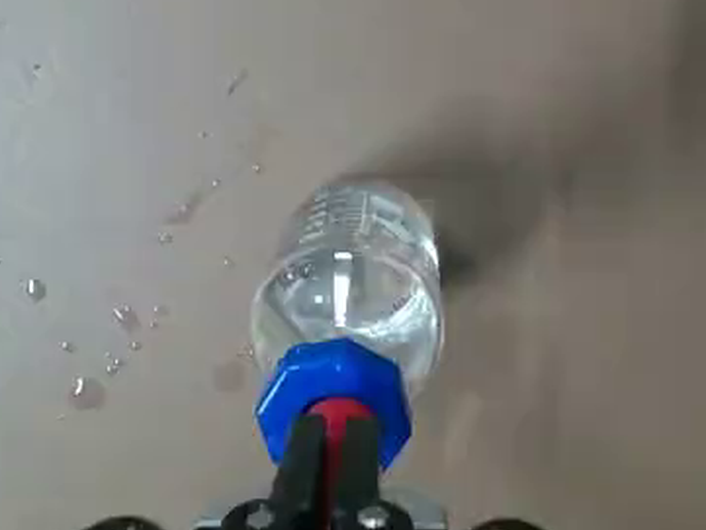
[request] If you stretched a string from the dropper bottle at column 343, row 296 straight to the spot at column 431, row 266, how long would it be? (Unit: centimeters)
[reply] My estimate is 4.4 centimeters.
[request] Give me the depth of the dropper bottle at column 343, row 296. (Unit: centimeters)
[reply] Close to 20.6 centimeters.
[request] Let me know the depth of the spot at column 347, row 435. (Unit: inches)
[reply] Approximately 5.6 inches.
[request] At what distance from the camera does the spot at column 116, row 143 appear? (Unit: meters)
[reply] 0.264 meters, roughly.
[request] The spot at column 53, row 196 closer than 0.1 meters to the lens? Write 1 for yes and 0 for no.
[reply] 0
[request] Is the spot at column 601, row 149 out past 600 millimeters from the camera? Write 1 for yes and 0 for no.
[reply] 0
